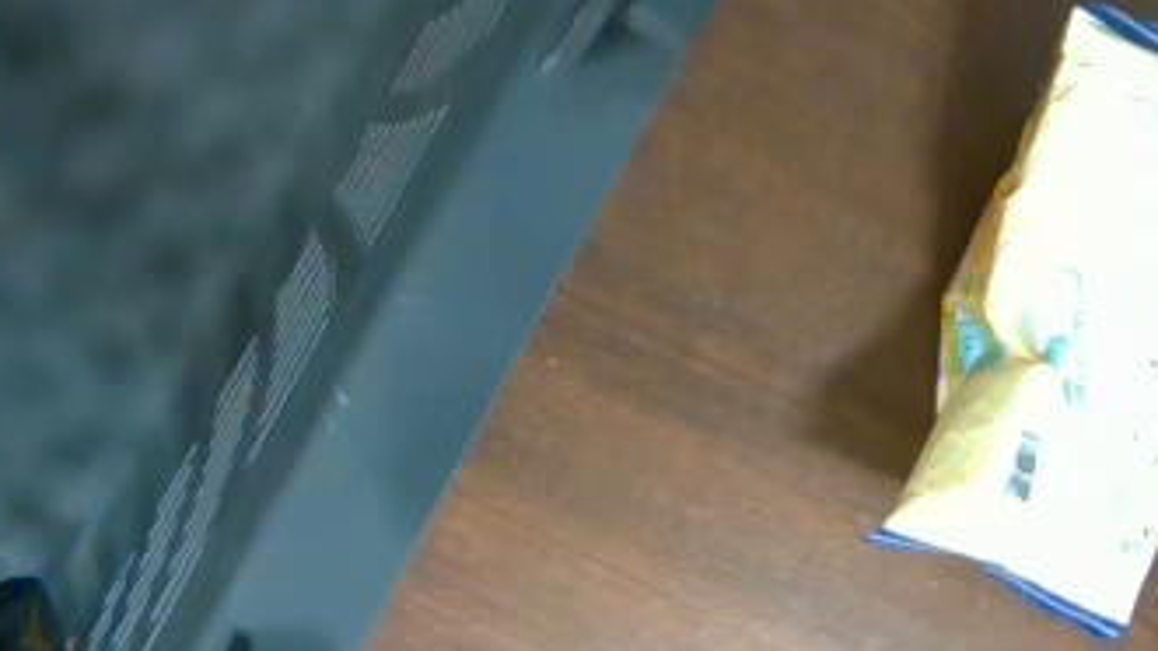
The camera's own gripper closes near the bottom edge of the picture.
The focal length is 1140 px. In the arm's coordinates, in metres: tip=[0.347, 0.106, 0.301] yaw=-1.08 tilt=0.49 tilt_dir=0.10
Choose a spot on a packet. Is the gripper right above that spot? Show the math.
Packet: pixel (1093, 302)
Spot straight below the gripper: (450, 325)
Gap right in the image ≈ 0.232 m
Gap up in the image ≈ 0.009 m
Image right, in the arm's axes = (cos(yaw), sin(yaw)) = (cos(-1.08), sin(-1.08)) = (0.471, -0.882)
Image up, in the arm's axes = (-sin(yaw), cos(yaw)) = (0.882, 0.471)
Move = gap right × image right + gap up × image up = 0.232 × (0.471, -0.882) + 0.009 × (0.882, 0.471) = (0.117, -0.200) m
Goal = tip + move = (0.347, 0.106) + (0.117, -0.200) = (0.464, -0.094) m
Length of the move = √(0.117² + (-0.200)²) = 0.232 m
Lined up (within 0.02 m)? 0.232 ≥ 0.02, so no
